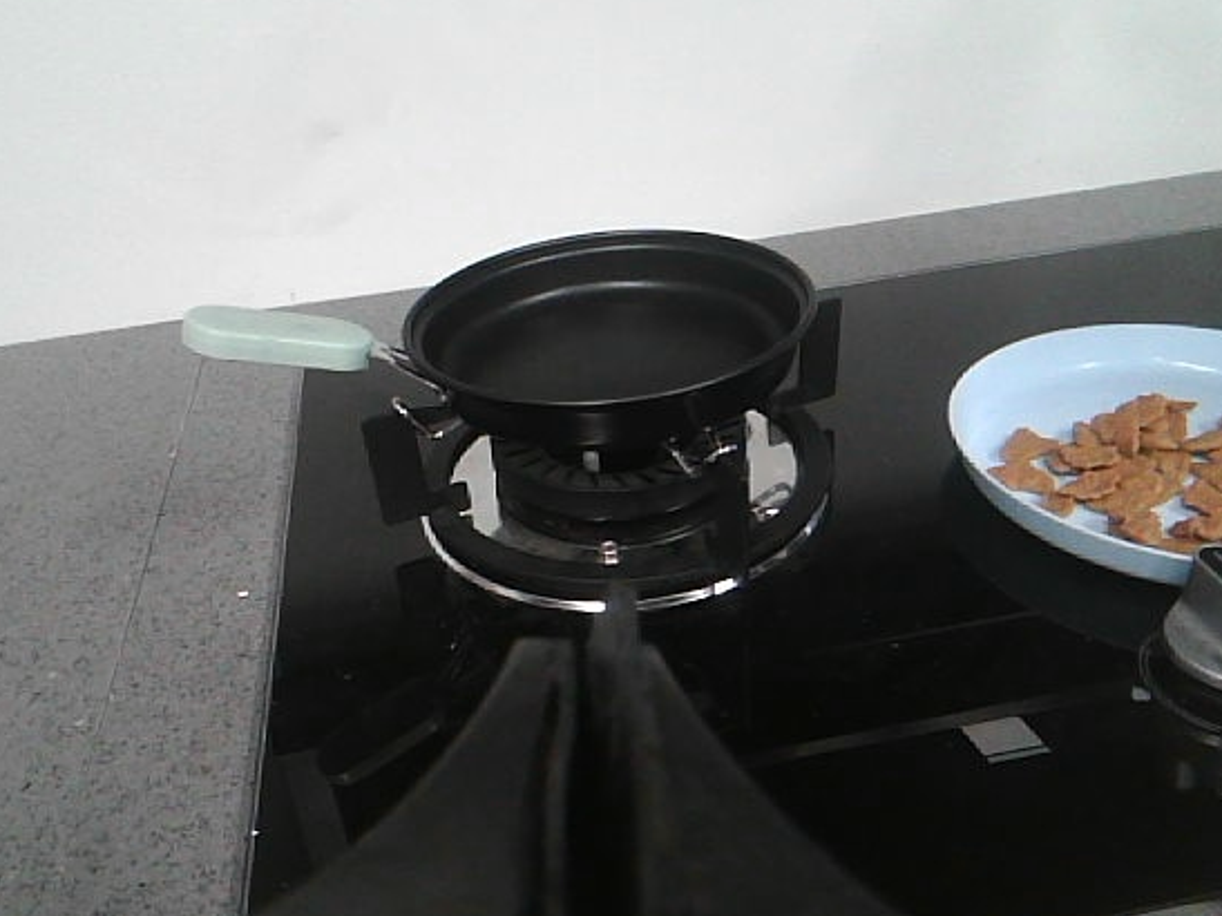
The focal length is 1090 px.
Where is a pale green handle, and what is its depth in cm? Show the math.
Pixel: (224, 331)
Opposite edges: (182, 327), (370, 347)
Apparent size = sqrt((370 - 182)**2 + (347 - 327)**2) = 189 px
Physical size ~ 6.3 cm
Distance = focal length * physical size / apparent size = 1090 * 6.3 / 189 = 36.3 cm
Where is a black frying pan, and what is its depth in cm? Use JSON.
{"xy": [642, 336], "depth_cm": 48.3}
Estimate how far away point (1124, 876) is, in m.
0.303
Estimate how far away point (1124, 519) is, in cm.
41.8
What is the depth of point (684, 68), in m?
0.662
